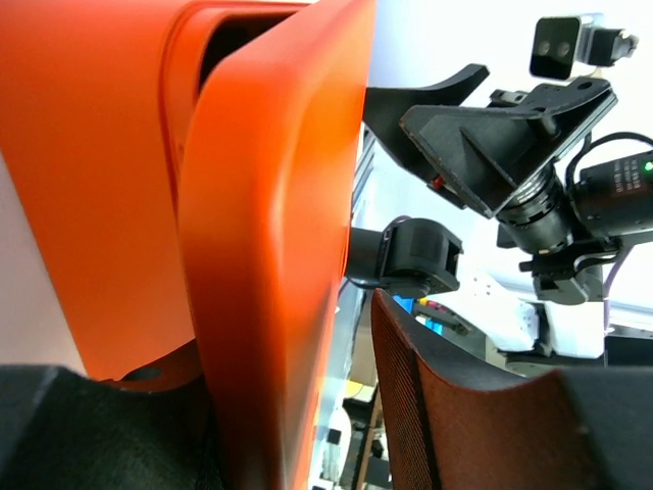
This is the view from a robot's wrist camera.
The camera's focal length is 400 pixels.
The depth of the point at (31, 41) is 89 millimeters.
The depth of the point at (132, 360) is 144 millimeters.
The depth of the point at (541, 124) is 228 millimeters.
